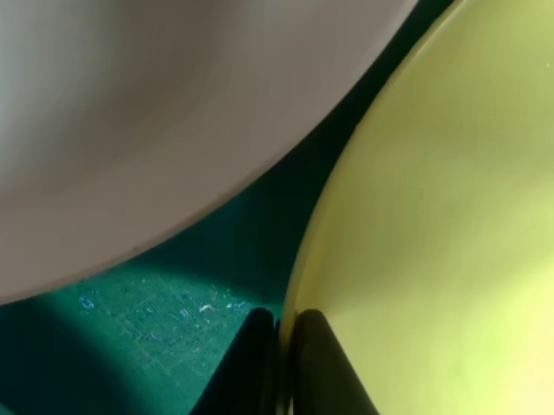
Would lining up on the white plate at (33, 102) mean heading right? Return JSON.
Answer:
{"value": false}
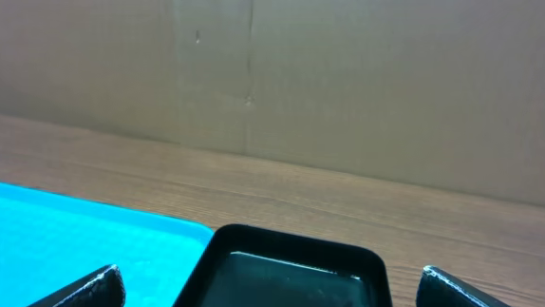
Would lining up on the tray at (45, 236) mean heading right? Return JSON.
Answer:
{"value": false}
